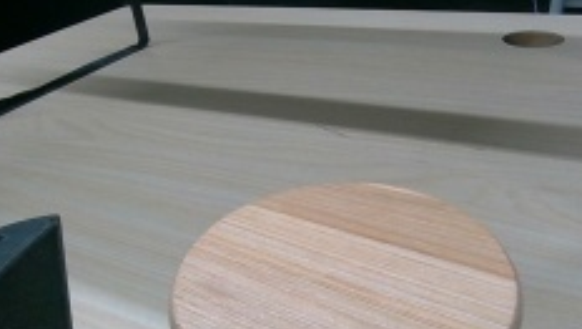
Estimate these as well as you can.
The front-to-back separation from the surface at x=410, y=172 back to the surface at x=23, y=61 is 283 mm.
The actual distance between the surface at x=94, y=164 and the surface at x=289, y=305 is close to 284 mm.
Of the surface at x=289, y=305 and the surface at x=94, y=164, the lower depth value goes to the surface at x=289, y=305.
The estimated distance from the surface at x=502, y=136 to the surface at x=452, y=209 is 231 mm.
